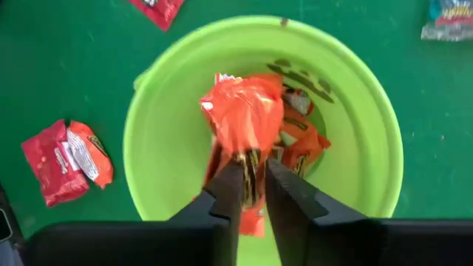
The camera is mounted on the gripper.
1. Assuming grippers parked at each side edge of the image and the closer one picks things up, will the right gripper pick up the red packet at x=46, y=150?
no
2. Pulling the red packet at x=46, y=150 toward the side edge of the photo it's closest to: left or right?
left
